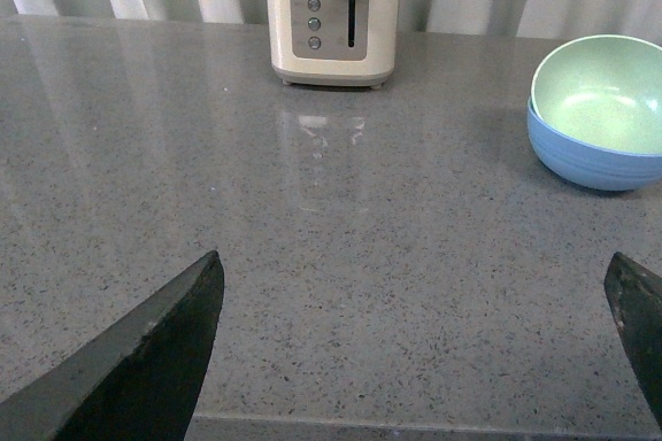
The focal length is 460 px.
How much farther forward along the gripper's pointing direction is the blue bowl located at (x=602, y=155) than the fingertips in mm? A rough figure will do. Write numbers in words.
Two hundred twenty-two millimetres

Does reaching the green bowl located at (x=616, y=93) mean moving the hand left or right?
Right

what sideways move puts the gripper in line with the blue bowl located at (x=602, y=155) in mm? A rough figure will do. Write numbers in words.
One hundred sixty-six millimetres right

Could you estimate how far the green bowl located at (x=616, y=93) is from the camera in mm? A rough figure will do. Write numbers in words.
Four hundred twenty-three millimetres

